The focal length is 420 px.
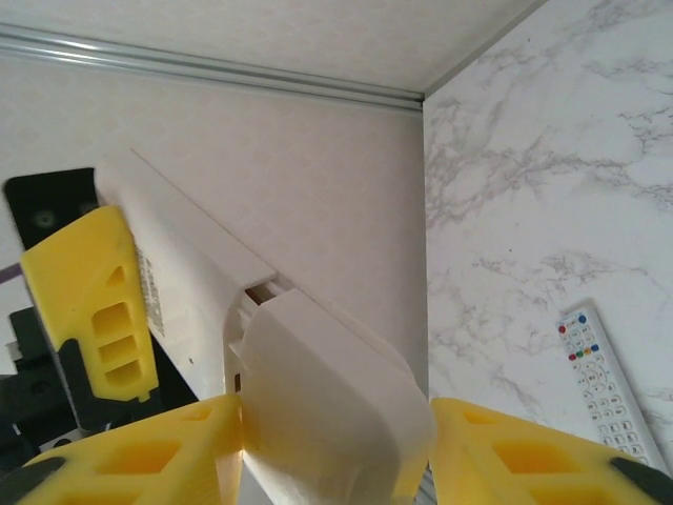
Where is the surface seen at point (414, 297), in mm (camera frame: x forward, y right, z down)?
(845, 160, 84)

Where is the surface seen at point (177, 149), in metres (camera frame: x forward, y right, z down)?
(0.713, -0.275, -0.183)

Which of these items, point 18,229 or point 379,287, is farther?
point 379,287

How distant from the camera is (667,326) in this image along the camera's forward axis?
0.38m

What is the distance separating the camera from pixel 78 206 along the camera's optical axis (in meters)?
0.19

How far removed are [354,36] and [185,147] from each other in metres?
0.34

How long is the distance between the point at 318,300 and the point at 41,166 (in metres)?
0.74

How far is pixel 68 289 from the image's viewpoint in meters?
0.11

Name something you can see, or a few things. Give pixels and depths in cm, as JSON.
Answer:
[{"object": "battery cover", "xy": [321, 389], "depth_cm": 6.6}]

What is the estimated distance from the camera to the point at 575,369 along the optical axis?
45.1 cm

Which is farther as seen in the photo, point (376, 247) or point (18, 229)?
point (376, 247)

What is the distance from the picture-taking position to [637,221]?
0.41m

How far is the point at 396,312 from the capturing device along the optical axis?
2.724 feet

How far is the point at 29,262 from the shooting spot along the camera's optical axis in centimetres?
12.0

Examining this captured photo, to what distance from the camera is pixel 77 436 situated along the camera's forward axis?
15.9 centimetres

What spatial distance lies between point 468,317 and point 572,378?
203mm

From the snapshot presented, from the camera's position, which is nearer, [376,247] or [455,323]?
[455,323]

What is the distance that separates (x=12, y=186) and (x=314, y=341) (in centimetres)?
18.0
